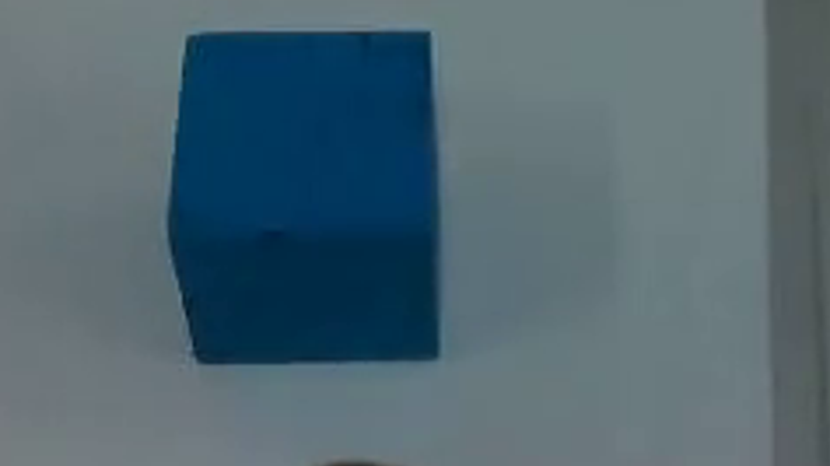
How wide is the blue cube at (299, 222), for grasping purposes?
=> About 4.9 cm.
